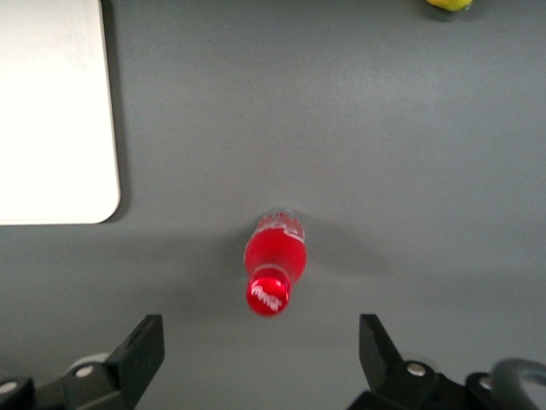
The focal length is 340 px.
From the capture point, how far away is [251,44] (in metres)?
0.346

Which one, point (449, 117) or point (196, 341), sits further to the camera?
point (196, 341)

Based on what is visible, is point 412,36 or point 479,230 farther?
point 479,230

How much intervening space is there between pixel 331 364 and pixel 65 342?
1.051ft

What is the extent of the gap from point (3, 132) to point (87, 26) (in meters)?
0.148

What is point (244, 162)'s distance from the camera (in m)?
0.363

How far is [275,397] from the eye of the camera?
40.1 centimetres

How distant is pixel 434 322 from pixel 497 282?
8.4 centimetres

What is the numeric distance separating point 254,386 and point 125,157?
0.307 metres

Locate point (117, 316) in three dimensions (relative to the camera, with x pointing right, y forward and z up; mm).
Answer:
(-184, 394, -132)

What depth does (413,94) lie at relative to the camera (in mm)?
346

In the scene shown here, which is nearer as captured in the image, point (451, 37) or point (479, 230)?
point (451, 37)

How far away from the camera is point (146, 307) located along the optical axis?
391 mm

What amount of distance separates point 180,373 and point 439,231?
1.132 feet

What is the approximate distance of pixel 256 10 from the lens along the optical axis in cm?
34.1

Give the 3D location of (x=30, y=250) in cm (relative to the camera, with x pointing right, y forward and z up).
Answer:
(-28.0, 38.7, -5.2)

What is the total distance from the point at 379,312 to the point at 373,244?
8.1 cm

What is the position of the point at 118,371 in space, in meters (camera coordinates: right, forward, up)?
(-0.049, 0.106, -0.053)

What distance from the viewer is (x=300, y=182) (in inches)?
14.32

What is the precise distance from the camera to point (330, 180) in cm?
36.2

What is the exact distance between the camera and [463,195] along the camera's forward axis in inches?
14.12
